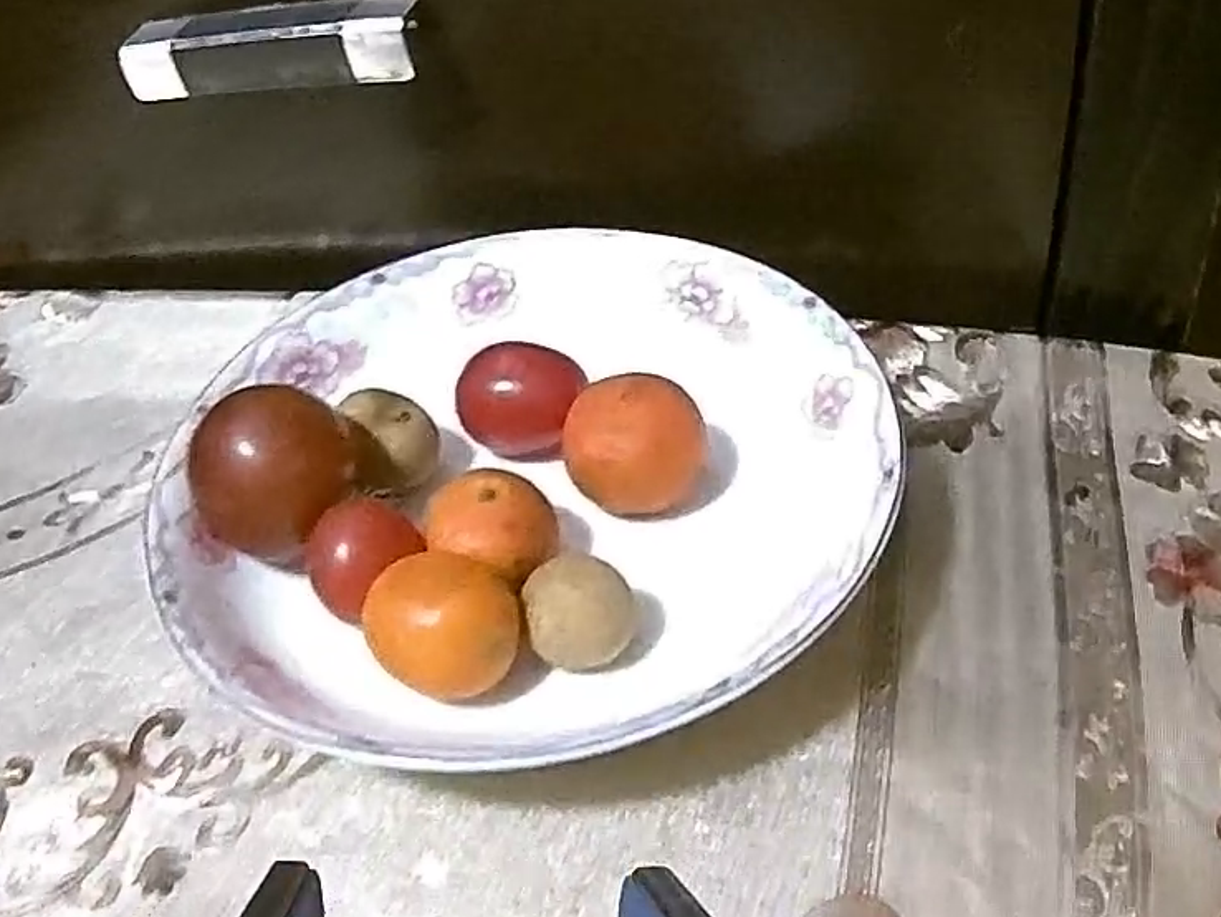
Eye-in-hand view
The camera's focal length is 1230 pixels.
Prompt: Any idea how wide the large dark red tomato at (x=268, y=451) is? Report lengths in cm. A rough figure will do.
Response: 4

Prompt: Quick check: how far is the tan round fruit at (x=581, y=614) from the large dark red tomato at (x=268, y=451)? Report lengths in cm. A rough figure will do.
Response: 8

Prompt: how far the patterned beige cloth at (x=1124, y=712) from the white floral plate at (x=737, y=576)
Report lengths in cm. A rough figure will do.
Response: 10

